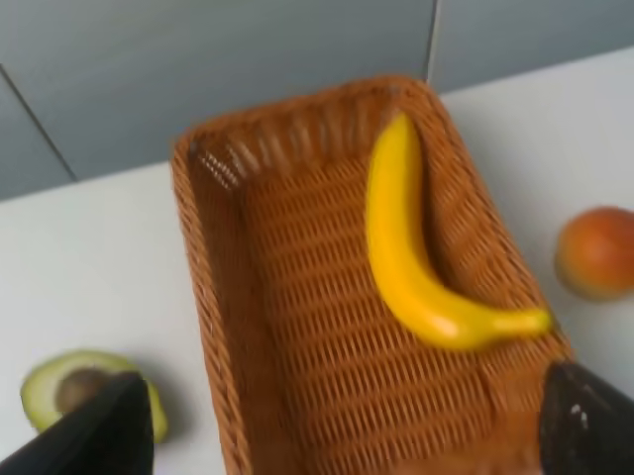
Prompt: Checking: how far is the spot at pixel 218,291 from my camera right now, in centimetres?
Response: 37.0 centimetres

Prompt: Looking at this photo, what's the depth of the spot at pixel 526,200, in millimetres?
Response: 463 millimetres

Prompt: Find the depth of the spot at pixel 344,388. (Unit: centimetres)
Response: 38.2 centimetres

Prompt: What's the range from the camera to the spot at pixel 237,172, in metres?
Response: 0.456 metres

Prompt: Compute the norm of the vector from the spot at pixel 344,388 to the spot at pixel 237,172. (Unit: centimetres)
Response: 18.1 centimetres

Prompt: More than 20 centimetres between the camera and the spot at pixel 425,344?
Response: yep

